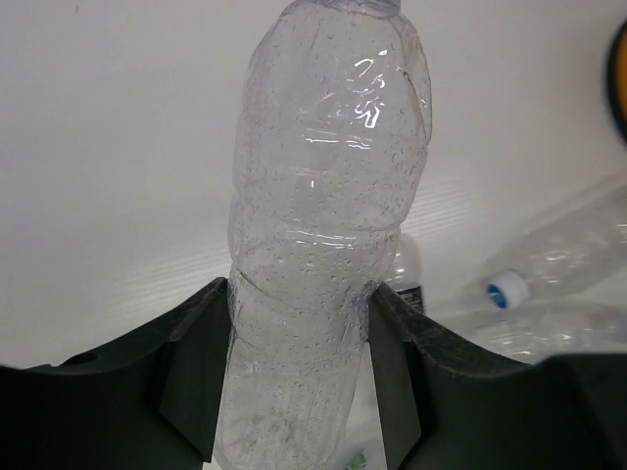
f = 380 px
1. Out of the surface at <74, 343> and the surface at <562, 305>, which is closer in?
surface at <74, 343>
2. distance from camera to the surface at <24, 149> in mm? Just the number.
334
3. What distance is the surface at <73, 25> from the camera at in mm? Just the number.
353
